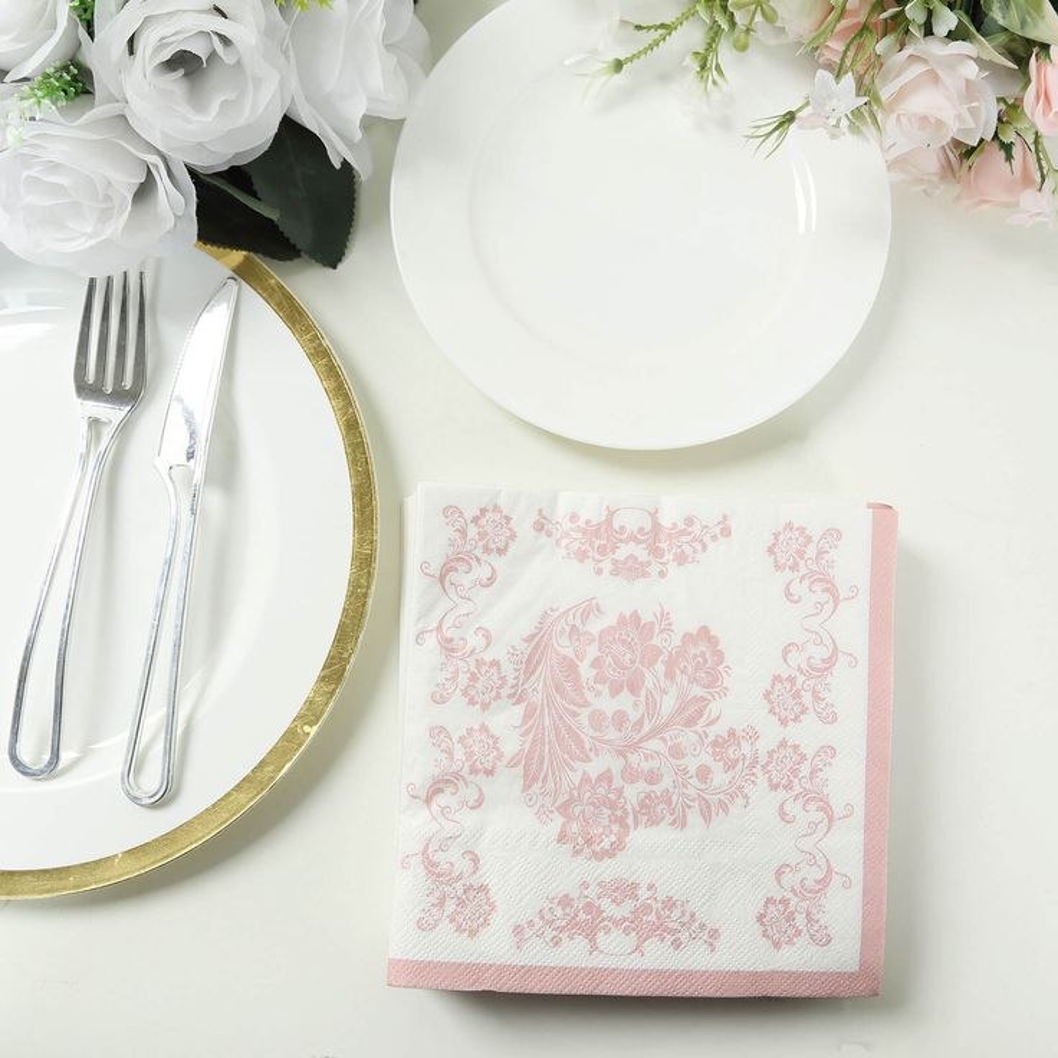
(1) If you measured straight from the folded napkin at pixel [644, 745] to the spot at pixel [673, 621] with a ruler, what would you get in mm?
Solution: Estimated: 42 millimetres.
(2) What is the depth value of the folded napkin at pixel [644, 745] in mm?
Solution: It's about 511 millimetres away.
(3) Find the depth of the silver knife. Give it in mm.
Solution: Estimated at 524 millimetres.
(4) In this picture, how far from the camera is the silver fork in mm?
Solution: About 524 millimetres.
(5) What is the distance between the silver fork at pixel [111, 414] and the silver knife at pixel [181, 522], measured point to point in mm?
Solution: My estimate is 44 millimetres.
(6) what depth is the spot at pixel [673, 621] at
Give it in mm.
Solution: About 515 millimetres.
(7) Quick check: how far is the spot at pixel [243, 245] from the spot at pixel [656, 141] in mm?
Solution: It's about 148 millimetres.
